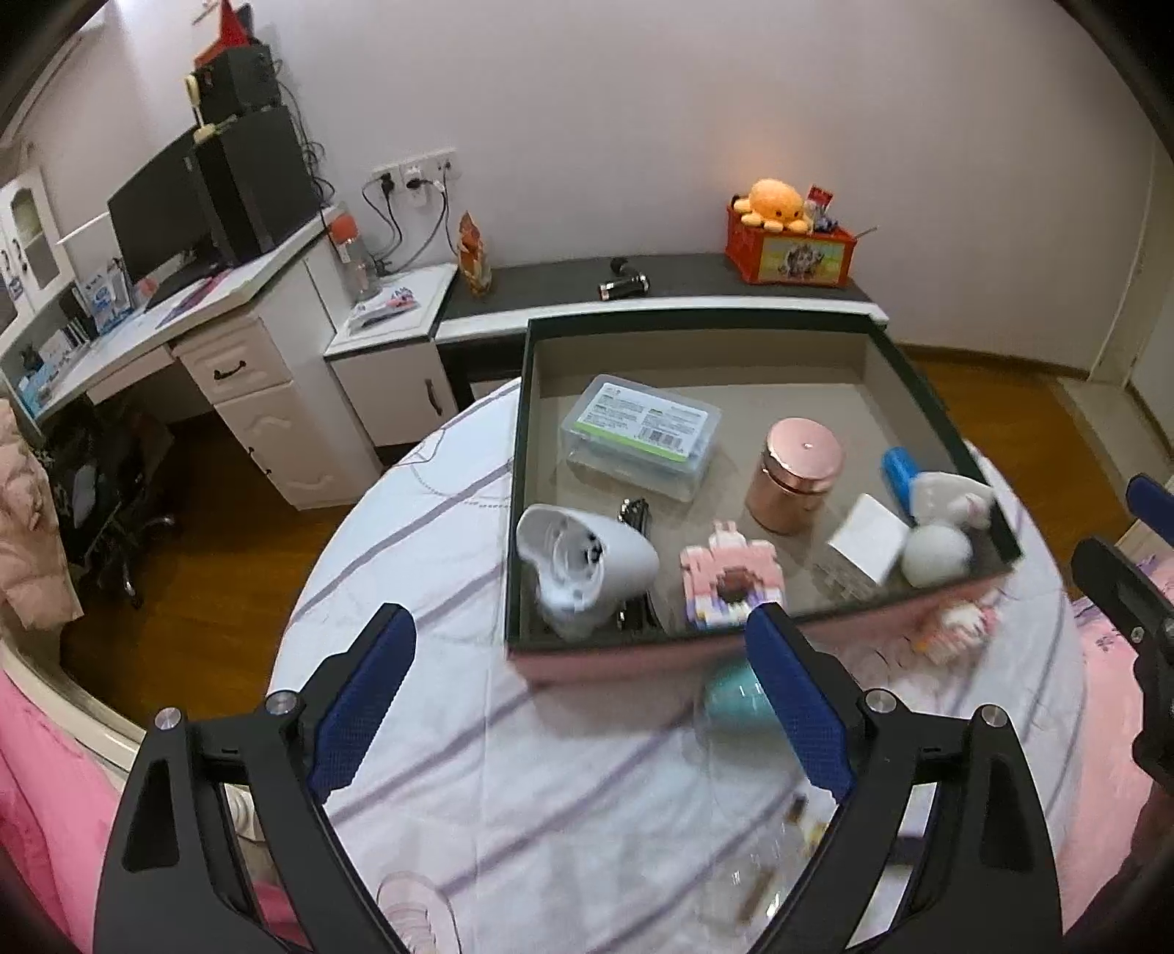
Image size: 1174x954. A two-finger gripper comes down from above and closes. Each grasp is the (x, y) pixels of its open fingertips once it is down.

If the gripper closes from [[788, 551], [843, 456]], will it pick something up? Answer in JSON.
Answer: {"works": true}

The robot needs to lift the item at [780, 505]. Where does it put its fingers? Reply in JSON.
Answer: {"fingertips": [[741, 459], [842, 506]]}

